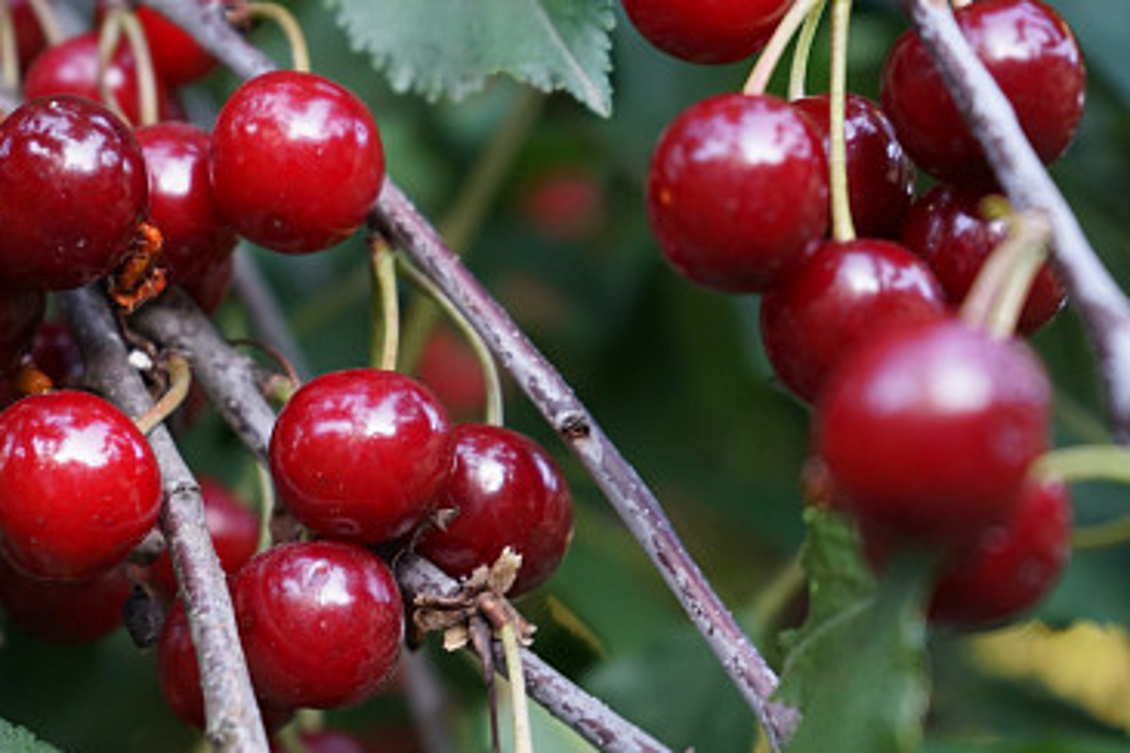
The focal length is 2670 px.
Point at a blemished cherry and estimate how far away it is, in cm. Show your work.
Location: (933, 430)
Edge pixels: (832, 473), (1048, 381)
Size in the image = √((1048 − 832)² + (473 − 381)²) = 235 px
Actual size ≈ 1.9 cm
Depth = focal length × actual size ÷ size in the image = 2670 × 1.9 ÷ 235 = 21.6 cm
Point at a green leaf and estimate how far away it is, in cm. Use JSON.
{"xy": [853, 695], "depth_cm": 24.5}
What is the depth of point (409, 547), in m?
0.300
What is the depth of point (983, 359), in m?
0.216
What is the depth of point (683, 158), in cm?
26.9
